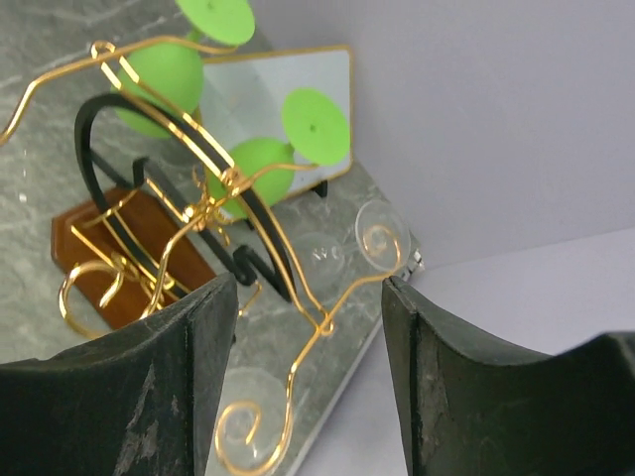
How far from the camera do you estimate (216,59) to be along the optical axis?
0.46m

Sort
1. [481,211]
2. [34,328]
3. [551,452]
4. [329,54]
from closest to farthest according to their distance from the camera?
[551,452]
[34,328]
[329,54]
[481,211]

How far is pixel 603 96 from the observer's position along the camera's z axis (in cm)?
48.4

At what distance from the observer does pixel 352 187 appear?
29.47 inches

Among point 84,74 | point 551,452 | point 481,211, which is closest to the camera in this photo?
point 551,452

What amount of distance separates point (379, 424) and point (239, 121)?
1.535 ft

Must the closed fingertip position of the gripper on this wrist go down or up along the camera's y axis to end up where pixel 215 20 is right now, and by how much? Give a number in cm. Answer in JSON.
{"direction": "up", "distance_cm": 19.7}

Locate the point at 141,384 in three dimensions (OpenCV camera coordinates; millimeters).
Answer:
(-34, 27, 71)

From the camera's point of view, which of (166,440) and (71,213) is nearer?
(166,440)

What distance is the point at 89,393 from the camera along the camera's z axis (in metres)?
0.06

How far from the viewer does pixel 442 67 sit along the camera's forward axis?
574 millimetres

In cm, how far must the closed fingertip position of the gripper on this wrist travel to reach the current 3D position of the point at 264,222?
13.5

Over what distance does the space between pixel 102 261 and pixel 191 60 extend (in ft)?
0.82

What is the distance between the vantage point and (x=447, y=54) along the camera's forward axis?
0.56 m

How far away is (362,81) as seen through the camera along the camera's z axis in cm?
65.9

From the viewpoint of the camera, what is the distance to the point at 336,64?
2.011 feet

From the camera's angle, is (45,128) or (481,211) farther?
(481,211)

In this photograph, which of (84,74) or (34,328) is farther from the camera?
(84,74)

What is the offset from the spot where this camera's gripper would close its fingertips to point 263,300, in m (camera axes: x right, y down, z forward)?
(-0.089, 0.081, 0.432)

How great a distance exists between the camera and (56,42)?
490mm

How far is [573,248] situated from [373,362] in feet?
1.22

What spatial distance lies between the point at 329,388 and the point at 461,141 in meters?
0.45

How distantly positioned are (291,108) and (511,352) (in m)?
0.31

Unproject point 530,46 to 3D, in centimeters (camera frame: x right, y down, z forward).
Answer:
(26.3, -24.3, 49.5)

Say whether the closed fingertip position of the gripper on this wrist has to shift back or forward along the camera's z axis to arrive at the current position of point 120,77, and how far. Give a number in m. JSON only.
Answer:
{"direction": "forward", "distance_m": 0.128}

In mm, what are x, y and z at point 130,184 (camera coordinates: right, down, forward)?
(-185, -48, 369)

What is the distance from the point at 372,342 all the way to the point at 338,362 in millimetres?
101
